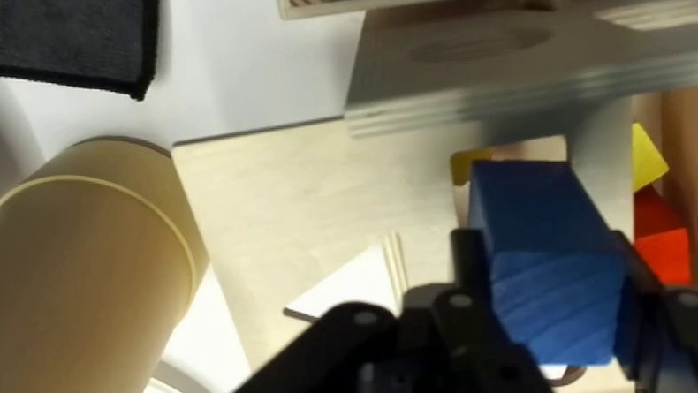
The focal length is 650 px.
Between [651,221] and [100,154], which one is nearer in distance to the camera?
[651,221]

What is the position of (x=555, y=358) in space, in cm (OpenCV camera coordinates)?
(4.6, 3.6, 14.1)

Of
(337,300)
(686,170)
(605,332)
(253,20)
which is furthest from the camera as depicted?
(253,20)

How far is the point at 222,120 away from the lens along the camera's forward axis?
0.33 meters

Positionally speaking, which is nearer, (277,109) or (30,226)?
(30,226)

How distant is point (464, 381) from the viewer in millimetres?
95

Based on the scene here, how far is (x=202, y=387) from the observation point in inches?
16.29

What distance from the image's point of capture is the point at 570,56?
17.6 cm

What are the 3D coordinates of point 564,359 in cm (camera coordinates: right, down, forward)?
(4.8, 3.7, 14.1)

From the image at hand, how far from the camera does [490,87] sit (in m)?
0.17

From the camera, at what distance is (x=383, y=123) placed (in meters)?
0.17

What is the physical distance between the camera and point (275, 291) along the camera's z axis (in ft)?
0.69

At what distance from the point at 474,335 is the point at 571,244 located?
0.04 m

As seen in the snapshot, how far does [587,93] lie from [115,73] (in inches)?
8.93

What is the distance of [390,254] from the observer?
0.20m

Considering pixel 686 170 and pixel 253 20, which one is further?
pixel 253 20

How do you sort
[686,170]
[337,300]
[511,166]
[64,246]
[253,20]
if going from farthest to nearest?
[253,20] → [686,170] → [64,246] → [337,300] → [511,166]

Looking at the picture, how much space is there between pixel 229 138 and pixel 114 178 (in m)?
0.13

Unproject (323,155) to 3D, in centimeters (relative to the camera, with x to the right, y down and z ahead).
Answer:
(-0.7, -1.2, 18.8)

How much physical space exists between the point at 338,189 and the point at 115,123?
183 mm

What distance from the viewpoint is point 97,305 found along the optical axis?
9.61 inches

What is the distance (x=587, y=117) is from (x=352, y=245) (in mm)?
80

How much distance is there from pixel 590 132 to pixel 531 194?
0.04 m
